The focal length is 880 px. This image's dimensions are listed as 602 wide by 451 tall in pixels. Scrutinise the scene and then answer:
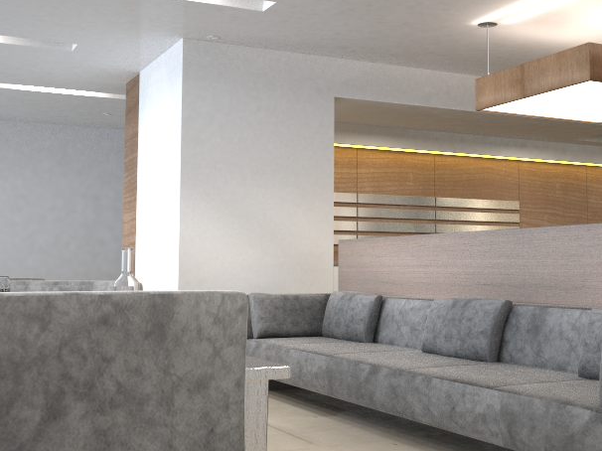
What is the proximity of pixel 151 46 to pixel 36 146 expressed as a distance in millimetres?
4202

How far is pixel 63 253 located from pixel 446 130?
4827mm

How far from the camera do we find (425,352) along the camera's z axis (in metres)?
4.71

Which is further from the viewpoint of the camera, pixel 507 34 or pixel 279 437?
pixel 507 34

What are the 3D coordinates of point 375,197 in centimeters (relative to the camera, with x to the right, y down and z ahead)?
(73, -28, 860)

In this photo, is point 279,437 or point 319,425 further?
point 319,425

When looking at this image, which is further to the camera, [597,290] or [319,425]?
[319,425]

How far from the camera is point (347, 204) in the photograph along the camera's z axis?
27.8ft

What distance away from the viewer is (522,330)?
4.17 meters

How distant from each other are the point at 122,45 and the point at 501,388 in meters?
4.53

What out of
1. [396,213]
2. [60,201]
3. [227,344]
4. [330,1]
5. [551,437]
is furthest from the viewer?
[60,201]

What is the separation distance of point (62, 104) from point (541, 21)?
5.36 metres

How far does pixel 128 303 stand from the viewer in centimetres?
116

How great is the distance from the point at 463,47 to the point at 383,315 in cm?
241

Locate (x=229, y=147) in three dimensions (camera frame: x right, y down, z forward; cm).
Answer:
(-53, -59, 666)

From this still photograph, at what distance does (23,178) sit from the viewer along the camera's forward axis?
410 inches

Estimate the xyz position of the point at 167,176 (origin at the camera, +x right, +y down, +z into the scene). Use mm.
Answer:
(-1019, -379, 6797)

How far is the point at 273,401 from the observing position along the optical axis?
210 inches

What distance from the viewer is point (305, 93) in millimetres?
6930

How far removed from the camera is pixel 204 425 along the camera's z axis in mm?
1228

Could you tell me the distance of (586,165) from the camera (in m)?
9.75

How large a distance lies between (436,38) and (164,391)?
5578 millimetres

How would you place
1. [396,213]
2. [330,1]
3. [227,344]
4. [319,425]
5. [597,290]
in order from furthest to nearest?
1. [396,213]
2. [330,1]
3. [319,425]
4. [597,290]
5. [227,344]
